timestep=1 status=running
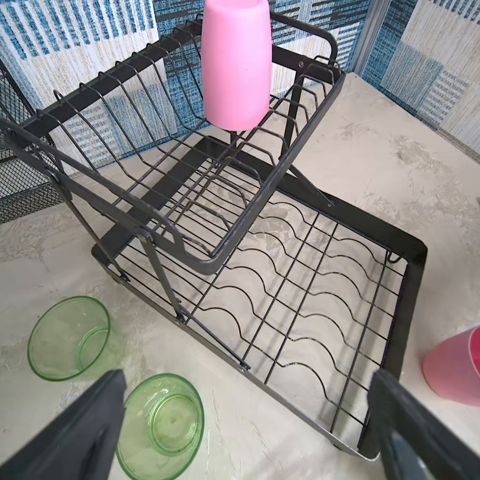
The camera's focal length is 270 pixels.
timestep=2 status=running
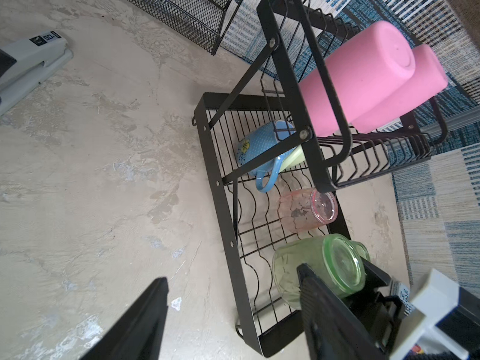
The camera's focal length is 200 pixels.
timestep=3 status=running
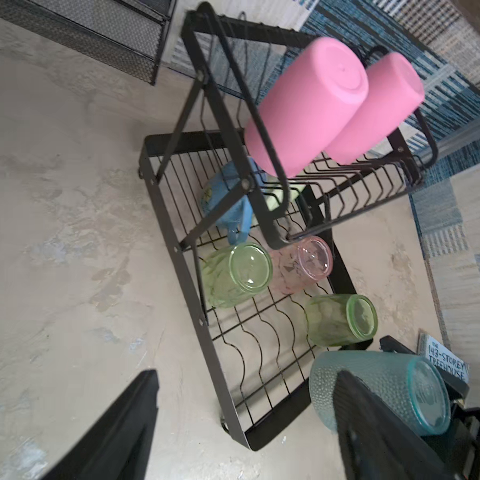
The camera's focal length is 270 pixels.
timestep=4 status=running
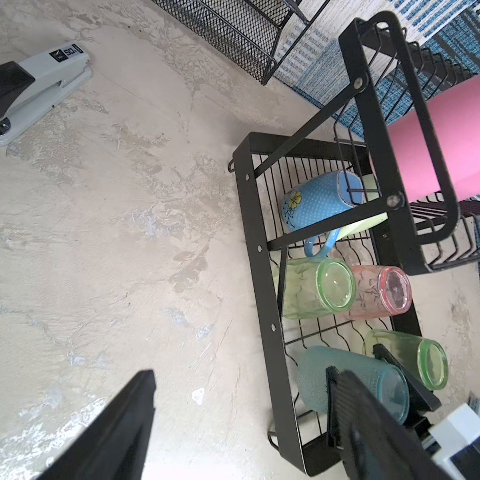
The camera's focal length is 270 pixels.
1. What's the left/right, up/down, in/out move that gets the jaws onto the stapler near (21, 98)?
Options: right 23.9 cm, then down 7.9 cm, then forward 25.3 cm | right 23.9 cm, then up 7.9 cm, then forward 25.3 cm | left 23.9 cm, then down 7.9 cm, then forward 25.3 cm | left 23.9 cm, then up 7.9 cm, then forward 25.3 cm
left 23.9 cm, then up 7.9 cm, then forward 25.3 cm
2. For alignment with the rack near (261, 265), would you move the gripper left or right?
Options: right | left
right
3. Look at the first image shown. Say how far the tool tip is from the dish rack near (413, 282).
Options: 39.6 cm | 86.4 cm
39.6 cm
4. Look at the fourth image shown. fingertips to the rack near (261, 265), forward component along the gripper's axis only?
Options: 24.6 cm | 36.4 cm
24.6 cm
